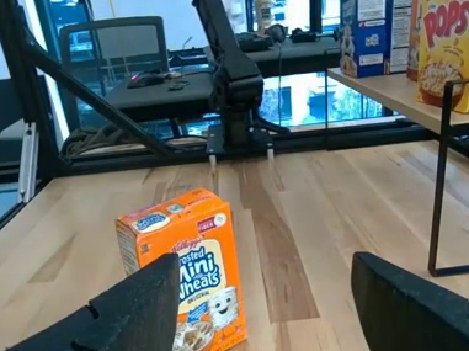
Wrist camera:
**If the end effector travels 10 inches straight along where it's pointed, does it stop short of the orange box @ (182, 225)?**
no

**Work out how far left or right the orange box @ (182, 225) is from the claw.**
Estimate: 1.8 inches left.

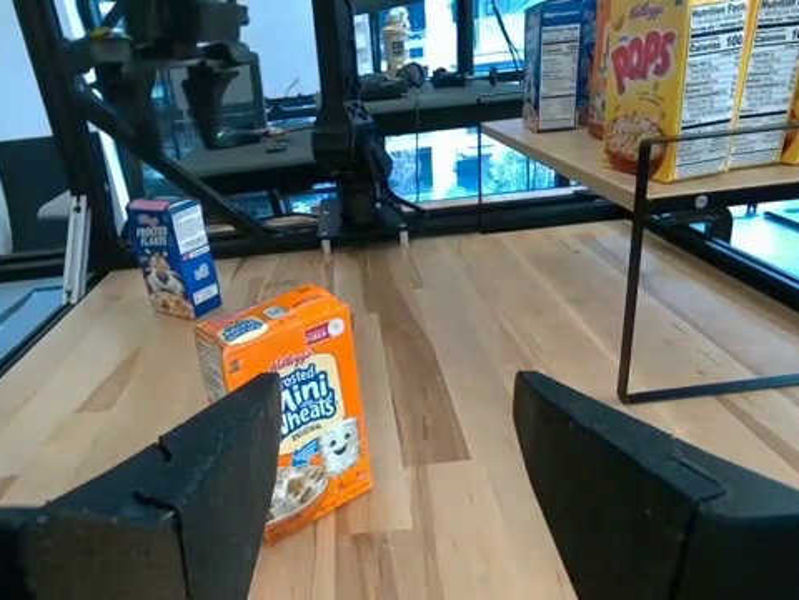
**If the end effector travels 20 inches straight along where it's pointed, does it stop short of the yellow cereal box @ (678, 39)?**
no

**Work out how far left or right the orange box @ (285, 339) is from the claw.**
Estimate: 1.8 inches left.

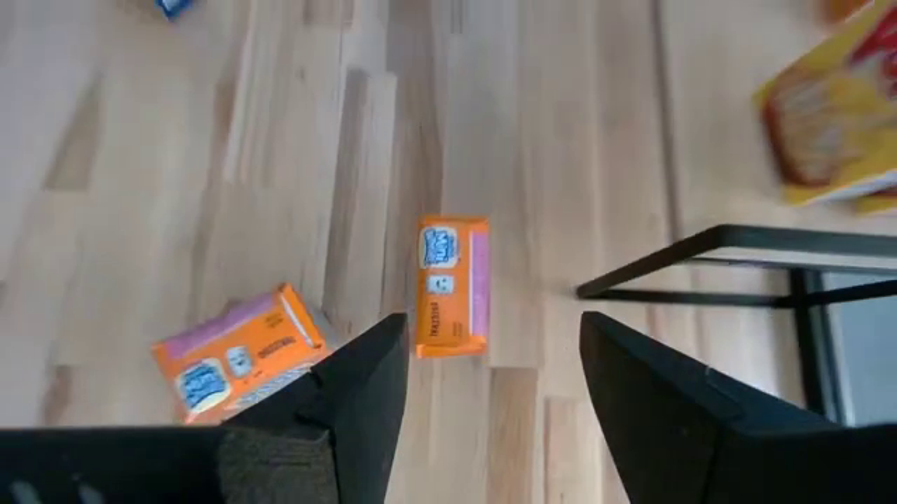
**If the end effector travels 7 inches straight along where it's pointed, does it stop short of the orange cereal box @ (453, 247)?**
no

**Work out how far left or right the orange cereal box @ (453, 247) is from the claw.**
Estimate: 0.5 inches left.

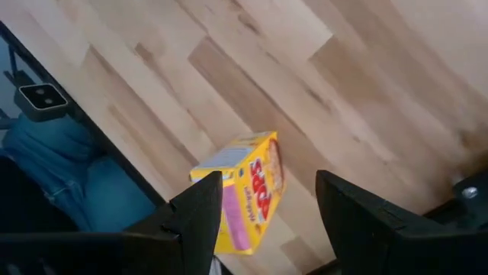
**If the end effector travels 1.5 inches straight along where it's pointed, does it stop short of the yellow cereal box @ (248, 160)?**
yes

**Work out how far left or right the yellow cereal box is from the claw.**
Estimate: 0.5 inches left.

